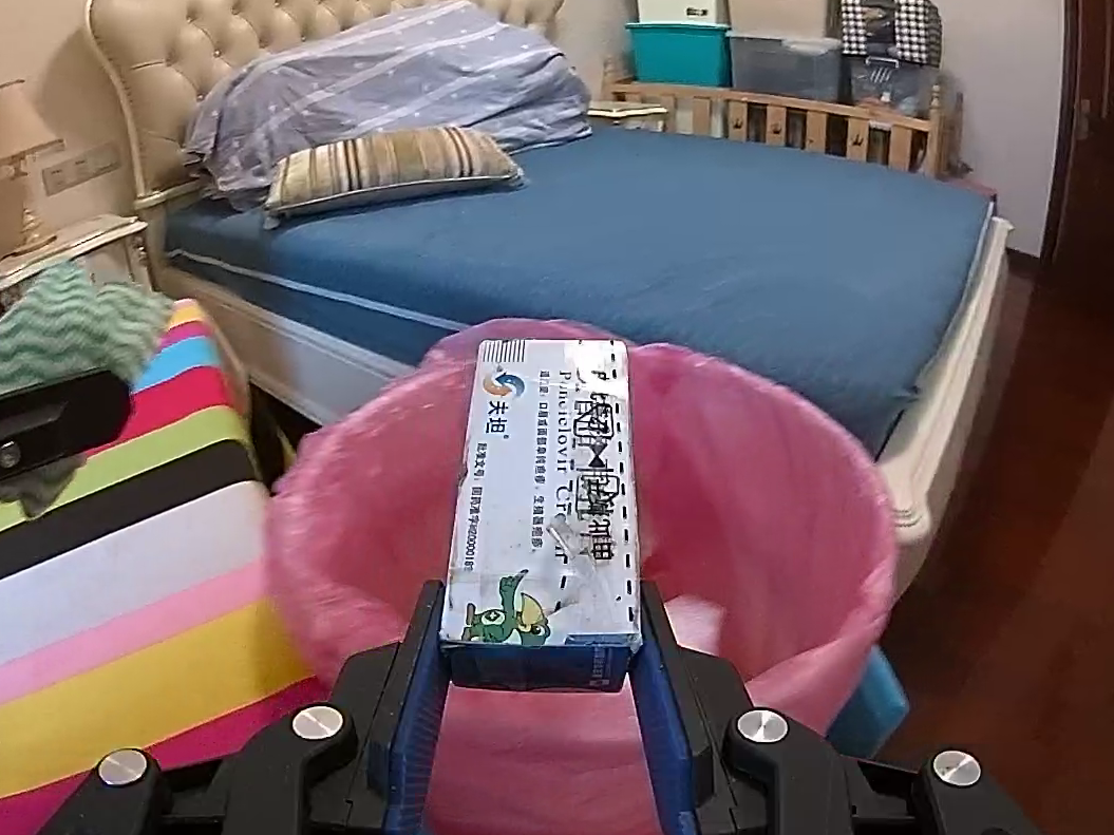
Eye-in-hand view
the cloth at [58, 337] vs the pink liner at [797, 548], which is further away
the pink liner
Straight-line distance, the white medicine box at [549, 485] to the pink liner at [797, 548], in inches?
My estimate is 8.3 in.
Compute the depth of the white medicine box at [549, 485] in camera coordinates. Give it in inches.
4.6 in, roughly.
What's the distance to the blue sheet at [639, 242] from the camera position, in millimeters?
That's 972 mm.
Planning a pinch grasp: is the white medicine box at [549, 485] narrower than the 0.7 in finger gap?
No.
